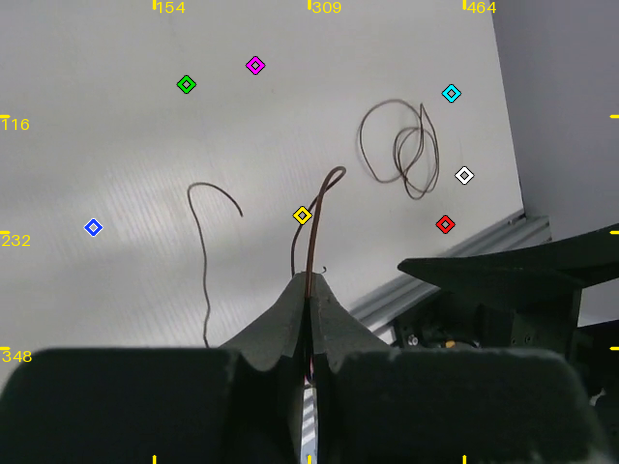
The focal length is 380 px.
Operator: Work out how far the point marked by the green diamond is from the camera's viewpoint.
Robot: 35.9 centimeters
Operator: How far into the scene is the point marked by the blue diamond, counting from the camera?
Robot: 32.4 centimeters
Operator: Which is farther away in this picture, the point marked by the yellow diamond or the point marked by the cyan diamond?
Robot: the point marked by the cyan diamond
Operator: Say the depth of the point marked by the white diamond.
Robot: 56.6 centimeters
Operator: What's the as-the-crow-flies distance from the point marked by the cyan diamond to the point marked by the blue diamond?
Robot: 49.9 centimeters
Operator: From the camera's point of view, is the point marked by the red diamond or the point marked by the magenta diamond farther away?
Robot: the point marked by the red diamond
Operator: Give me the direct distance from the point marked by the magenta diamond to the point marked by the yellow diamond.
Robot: 16.4 centimeters
